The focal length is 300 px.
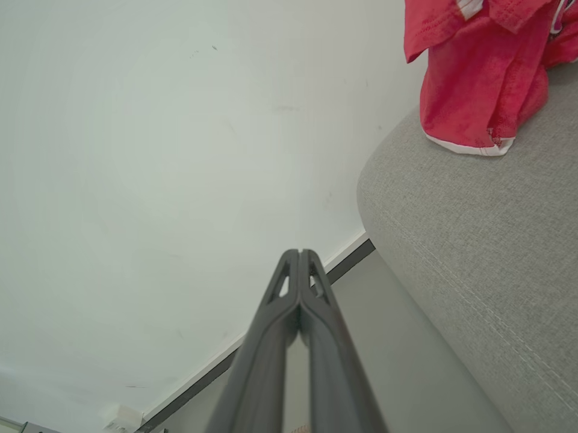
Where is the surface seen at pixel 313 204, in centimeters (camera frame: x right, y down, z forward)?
(6.1, -2.8, 71.7)

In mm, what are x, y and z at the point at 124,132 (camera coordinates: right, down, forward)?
(-327, -167, 604)

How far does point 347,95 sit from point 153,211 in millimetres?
496

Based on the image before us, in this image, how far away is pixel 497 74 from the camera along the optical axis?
0.21 metres

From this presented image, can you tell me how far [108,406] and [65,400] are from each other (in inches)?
4.98

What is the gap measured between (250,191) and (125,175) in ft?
0.86

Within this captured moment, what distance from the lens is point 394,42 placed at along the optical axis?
59.3 centimetres

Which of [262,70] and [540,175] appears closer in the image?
[540,175]

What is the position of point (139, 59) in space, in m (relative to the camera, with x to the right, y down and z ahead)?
(-0.273, -0.285, 0.558)

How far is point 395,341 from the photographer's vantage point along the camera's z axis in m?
0.58

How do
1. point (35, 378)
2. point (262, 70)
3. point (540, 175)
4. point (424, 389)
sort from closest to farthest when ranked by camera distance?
point (540, 175), point (424, 389), point (262, 70), point (35, 378)

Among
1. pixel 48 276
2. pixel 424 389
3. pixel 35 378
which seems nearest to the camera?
pixel 424 389

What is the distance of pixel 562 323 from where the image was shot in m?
0.14

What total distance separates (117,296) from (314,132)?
64.0 centimetres

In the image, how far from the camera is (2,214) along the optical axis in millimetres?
635

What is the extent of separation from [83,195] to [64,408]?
76.4 cm

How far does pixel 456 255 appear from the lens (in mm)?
227

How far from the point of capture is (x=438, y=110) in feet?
0.90

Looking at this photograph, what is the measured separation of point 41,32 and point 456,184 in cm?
69.9

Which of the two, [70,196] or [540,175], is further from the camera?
[70,196]

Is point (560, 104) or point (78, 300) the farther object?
point (78, 300)

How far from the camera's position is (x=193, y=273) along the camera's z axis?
0.75 metres

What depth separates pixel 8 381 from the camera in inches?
32.27
